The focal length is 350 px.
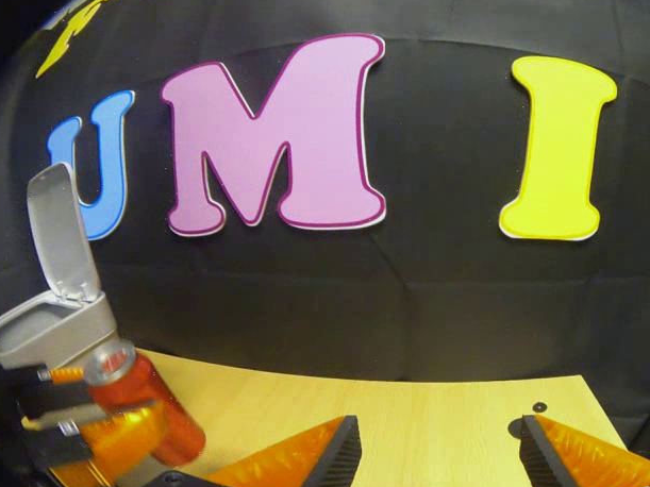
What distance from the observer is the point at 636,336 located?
1.289 feet

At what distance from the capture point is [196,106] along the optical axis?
0.47 m

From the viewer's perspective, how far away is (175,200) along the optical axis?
53.3 cm

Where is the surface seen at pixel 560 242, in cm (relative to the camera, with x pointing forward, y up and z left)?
(39.8, 0.8, -32.9)

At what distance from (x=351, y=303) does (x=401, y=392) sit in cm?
20.3

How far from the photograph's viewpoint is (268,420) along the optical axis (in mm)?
481

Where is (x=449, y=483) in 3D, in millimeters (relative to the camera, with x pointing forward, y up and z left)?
(297, -332, -126)

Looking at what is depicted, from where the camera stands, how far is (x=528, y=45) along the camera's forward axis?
33.6 centimetres

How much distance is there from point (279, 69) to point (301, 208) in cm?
23.5

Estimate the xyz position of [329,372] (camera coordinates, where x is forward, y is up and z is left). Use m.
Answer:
(0.578, -0.262, 0.003)

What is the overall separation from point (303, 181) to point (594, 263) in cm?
45.2

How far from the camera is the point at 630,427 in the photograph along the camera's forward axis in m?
0.43

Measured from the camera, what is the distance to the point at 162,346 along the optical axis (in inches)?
27.23

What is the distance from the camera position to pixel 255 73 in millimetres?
438

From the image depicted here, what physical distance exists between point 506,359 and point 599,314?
0.19m

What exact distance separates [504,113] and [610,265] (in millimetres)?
312

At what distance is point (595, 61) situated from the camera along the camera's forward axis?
311mm

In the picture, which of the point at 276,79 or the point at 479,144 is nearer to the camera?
the point at 479,144

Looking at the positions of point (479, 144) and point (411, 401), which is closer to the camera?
point (479, 144)

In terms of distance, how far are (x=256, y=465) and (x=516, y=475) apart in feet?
1.29
